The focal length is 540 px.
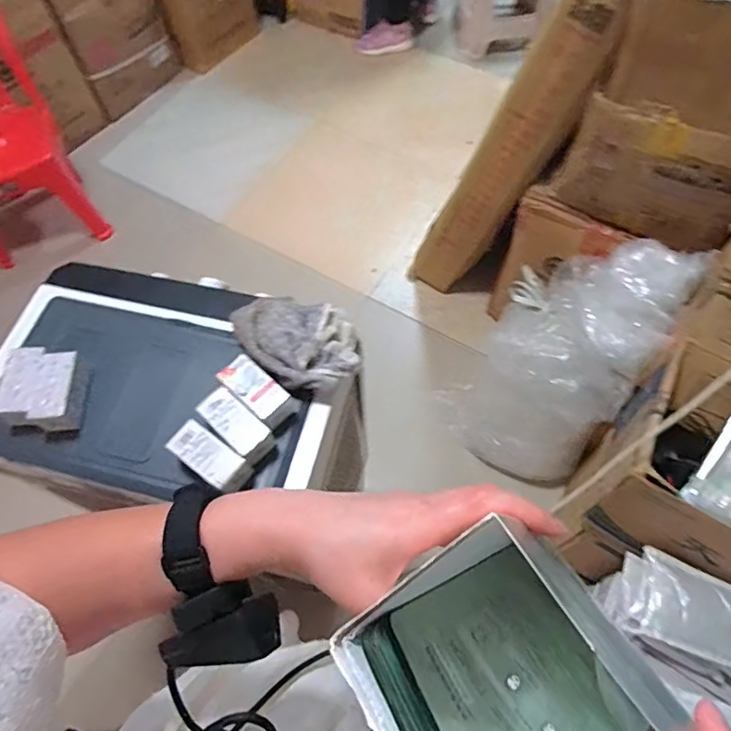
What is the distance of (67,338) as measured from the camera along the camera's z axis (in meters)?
0.663

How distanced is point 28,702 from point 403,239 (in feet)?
5.309

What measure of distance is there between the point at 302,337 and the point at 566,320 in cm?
80.3

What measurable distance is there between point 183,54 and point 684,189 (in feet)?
6.497

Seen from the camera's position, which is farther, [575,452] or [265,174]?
[265,174]

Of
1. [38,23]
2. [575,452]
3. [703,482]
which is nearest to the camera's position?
[703,482]

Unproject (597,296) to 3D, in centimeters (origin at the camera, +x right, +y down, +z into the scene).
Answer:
(47.5, -14.1, 111.1)

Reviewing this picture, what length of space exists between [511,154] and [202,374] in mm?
895

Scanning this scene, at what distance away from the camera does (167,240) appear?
1907 mm

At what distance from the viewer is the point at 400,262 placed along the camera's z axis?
171.7 cm

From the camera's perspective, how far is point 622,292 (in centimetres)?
108.6

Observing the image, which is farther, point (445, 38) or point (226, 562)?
point (445, 38)

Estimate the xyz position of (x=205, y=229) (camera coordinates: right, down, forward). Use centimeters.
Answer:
(-56.1, -47.9, 190.5)

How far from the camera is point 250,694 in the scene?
0.449 meters

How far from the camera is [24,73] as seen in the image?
68.27 inches

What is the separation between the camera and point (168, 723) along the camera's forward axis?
1.303 feet

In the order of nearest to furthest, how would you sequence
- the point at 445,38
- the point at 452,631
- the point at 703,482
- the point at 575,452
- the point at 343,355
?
the point at 452,631 < the point at 343,355 < the point at 703,482 < the point at 575,452 < the point at 445,38

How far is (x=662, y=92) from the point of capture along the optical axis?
925mm

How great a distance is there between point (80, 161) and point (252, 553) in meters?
2.058

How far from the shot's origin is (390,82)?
220.1cm

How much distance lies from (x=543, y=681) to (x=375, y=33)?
2568 mm

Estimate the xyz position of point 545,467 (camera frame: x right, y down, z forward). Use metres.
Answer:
(0.443, 0.252, 1.324)

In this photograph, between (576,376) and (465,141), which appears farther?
(465,141)
